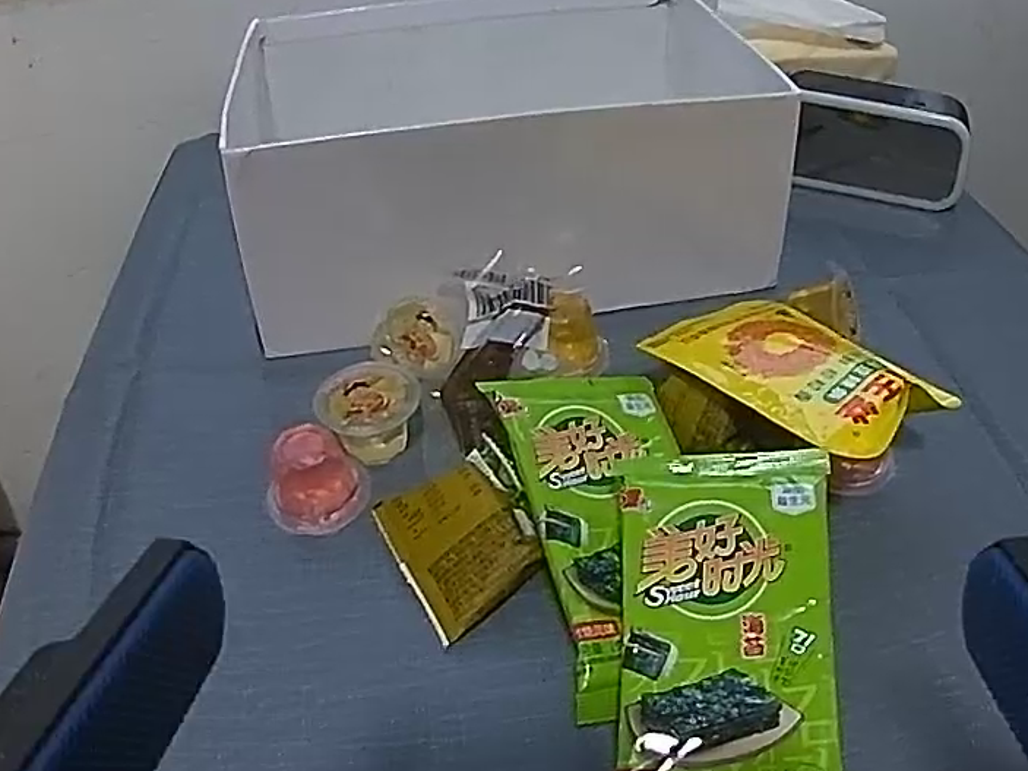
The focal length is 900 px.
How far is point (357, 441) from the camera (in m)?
0.369
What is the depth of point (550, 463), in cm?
33.5
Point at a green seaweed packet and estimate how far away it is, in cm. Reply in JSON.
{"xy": [727, 667], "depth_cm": 27.1}
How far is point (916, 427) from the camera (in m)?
0.410
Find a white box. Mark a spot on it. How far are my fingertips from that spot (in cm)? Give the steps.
Where the fingertips would meet: at (599, 519), depth ≈ 13.1 cm
White box: at (613, 133), depth ≈ 42.3 cm
Forward = object depth − fingertip depth = 42.3 − 13.1 = 29.2 cm
Right of the fingertips ≈ 0.6 cm
Down from the fingertips ≈ -10.6 cm
Total distance = √(forward² + right² + down²) = √(29.2² + 0.6² + (-10.6)²) = 31.1 cm
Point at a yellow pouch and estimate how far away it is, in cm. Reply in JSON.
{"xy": [766, 357], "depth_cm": 37.8}
